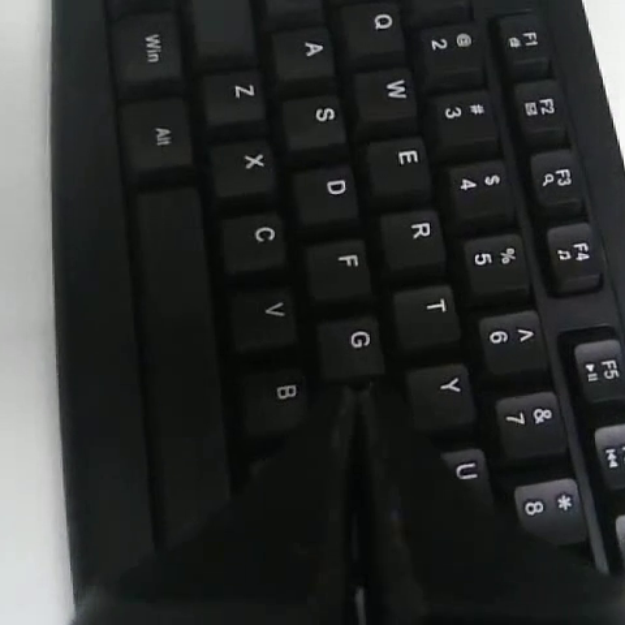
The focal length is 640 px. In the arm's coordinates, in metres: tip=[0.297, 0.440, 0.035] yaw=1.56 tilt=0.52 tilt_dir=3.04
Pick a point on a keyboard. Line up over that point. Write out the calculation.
Keyboard: pixel (324, 194)
Where the gripper would land: (347, 453)
Gap right in the image ≈ -0.006 m
Gap up in the image ≈ 0.062 m
Image right, in the arm's axes = (cos(yaw), sin(yaw)) = (cos(1.56), sin(1.56)) = (0.011, 1.000)
Image up, in the arm's axes = (-sin(yaw), cos(yaw)) = (-1.000, 0.011)
Move = gap right × image right + gap up × image up = -0.006 × (0.011, 1.000) + 0.062 × (-1.000, 0.011) = (-0.062, -0.005) m
Target = tip + move = (0.297, 0.440) + (-0.062, -0.005) = (0.235, 0.435) m
Length of the move = √((-0.062)² + (-0.005)²) = 0.062 m
Already lined up (within 0.02 m)? 0.062 ≥ 0.02, so no
